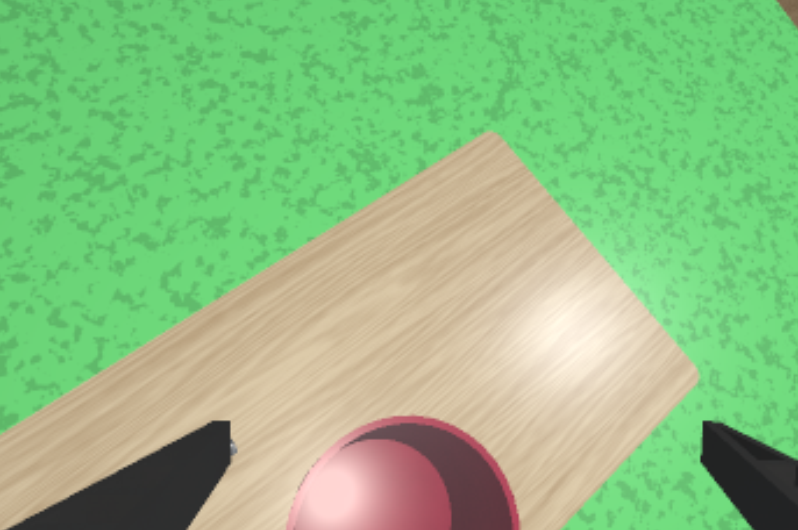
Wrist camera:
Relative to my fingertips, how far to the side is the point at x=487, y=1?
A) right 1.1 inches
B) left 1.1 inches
A)
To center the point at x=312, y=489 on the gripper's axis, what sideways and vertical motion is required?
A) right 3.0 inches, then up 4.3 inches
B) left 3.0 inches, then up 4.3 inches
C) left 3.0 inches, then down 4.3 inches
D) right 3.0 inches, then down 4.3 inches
C)
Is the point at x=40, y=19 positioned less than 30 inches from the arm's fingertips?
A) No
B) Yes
B)
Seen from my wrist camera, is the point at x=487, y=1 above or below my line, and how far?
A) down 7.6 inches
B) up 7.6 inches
B)
